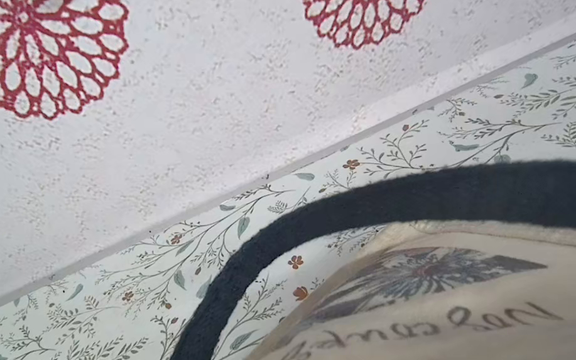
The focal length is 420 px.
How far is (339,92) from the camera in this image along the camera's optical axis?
569 mm

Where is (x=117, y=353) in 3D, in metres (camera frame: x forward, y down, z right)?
(0.433, 0.182, -0.192)

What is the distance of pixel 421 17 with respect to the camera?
54.7 centimetres

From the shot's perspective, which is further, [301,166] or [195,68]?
[301,166]

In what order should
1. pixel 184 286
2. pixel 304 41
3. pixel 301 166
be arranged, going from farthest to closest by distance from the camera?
pixel 301 166 → pixel 304 41 → pixel 184 286

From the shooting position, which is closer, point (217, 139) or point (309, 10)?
point (309, 10)

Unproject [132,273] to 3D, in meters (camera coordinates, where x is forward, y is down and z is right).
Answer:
(0.518, 0.114, -0.204)

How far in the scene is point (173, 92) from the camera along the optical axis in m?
0.507

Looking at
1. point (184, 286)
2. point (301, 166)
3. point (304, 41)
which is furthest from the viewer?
point (301, 166)

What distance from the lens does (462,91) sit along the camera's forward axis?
0.586m

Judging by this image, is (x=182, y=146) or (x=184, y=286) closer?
(x=184, y=286)

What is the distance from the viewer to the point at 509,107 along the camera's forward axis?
0.526 meters

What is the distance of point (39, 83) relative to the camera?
457 millimetres

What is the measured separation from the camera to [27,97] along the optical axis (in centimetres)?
46.0

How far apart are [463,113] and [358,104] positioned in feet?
0.409

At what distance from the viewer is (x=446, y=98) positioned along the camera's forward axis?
58.1 cm

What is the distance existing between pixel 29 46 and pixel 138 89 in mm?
117

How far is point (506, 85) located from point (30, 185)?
59.6 cm

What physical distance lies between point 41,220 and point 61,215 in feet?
0.089

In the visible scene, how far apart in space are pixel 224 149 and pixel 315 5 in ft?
0.626

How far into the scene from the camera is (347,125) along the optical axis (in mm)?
589

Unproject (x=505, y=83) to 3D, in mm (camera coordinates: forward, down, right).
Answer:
(556, -100, 252)
